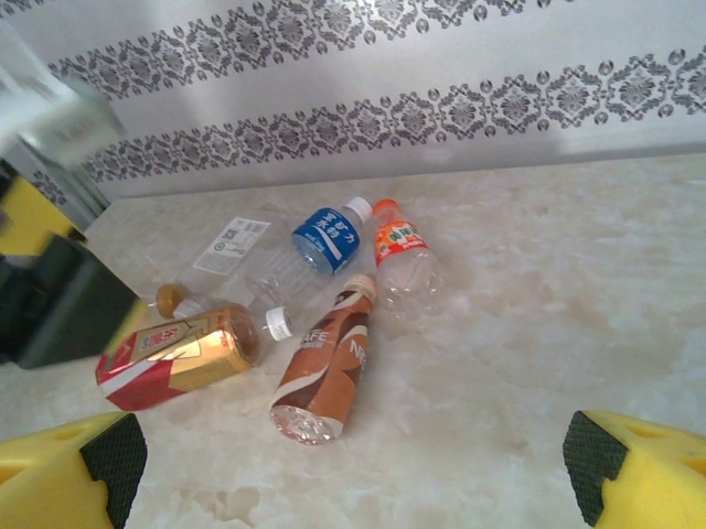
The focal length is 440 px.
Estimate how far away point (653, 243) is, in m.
0.393
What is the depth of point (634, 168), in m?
0.467
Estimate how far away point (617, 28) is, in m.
0.413
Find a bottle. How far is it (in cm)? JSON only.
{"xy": [314, 396], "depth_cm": 31.6}
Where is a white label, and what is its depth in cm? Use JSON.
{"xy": [241, 234], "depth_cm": 50.6}
